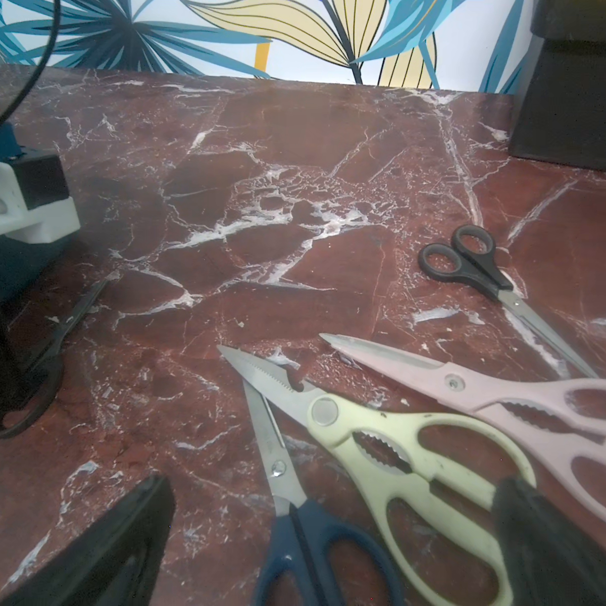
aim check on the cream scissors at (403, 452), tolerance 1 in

No

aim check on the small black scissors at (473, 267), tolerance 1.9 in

No

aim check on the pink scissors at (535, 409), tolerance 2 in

No

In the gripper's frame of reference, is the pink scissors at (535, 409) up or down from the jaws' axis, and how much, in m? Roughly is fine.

0.06 m down

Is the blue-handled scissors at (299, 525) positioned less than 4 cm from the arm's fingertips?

No

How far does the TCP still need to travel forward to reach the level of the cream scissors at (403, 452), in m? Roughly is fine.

0.07 m

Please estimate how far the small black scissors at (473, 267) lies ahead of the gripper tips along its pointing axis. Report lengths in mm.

179 mm

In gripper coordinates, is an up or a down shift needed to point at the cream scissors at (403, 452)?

Down

